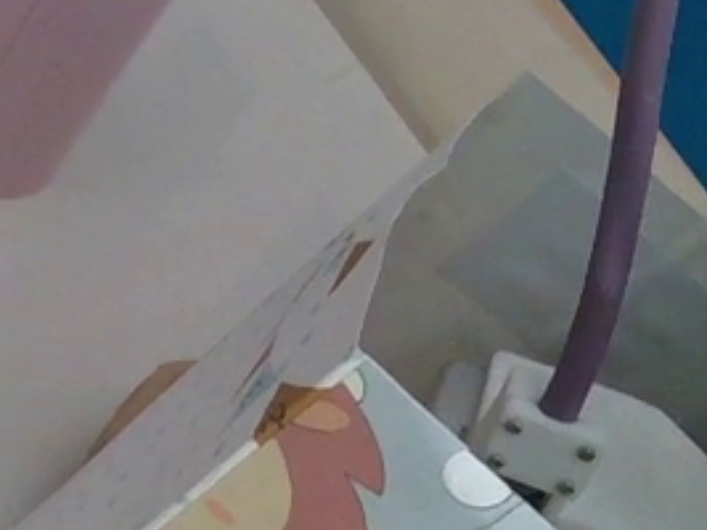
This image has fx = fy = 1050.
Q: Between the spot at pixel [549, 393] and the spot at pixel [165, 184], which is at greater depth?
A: the spot at pixel [165, 184]
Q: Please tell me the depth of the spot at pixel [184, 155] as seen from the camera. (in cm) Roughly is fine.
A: 61 centimeters
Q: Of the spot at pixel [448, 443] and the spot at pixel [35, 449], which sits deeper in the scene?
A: the spot at pixel [35, 449]
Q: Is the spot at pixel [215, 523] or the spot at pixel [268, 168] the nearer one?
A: the spot at pixel [215, 523]
